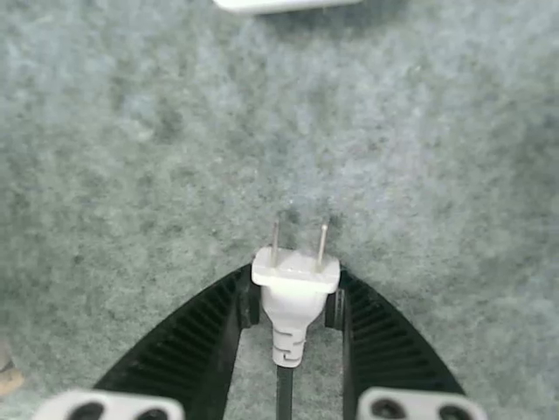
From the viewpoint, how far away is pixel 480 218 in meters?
0.127

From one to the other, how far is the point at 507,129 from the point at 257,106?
72 millimetres

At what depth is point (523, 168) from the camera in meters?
0.119

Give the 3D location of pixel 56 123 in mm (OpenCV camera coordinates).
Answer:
(-70, -26, 127)

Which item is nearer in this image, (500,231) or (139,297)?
(500,231)

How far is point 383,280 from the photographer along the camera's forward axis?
0.462ft

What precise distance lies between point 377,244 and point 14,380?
178 millimetres

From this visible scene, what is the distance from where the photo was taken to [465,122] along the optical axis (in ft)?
0.376

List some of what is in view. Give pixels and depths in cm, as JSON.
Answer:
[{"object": "plug", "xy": [296, 273], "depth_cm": 11.8}]

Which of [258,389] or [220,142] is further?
[258,389]

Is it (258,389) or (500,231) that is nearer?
(500,231)

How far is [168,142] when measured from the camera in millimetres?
126

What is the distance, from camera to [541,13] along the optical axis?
0.101 meters

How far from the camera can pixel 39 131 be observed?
0.422ft

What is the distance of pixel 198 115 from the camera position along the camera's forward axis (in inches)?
4.76

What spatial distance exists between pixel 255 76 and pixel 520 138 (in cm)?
7.8

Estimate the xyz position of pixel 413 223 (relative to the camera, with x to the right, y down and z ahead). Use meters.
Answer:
(0.045, 0.005, 0.130)

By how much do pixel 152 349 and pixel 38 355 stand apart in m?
0.118
